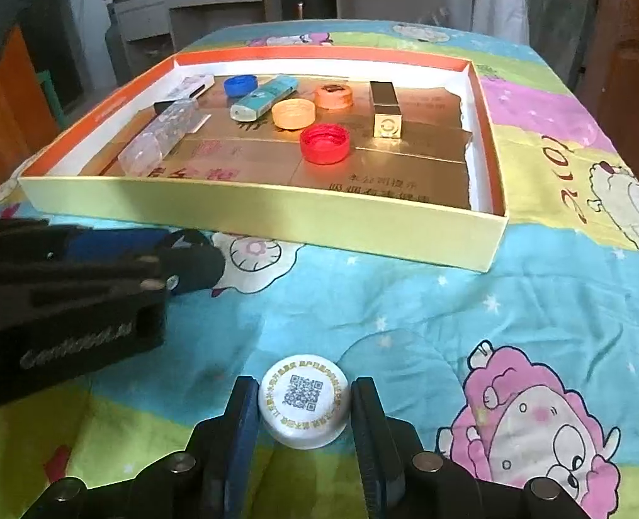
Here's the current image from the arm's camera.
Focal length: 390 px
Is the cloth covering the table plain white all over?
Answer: No, it is multicolored with cartoon sheep on it.
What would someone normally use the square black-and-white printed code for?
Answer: It is normally scanned with a phone or reader to open a link or get information.
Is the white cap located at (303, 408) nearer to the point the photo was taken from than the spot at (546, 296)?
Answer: Yes
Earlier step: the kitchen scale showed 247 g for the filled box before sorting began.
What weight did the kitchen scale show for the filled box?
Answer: The scale showed 247 g.
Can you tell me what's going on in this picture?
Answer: Black gripper jaws are around a round white cap on a colorful cartoon-sheep cloth, with a shallow box of small items behind and another black gripper at the left.
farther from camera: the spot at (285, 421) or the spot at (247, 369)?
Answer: The spot at (247, 369)
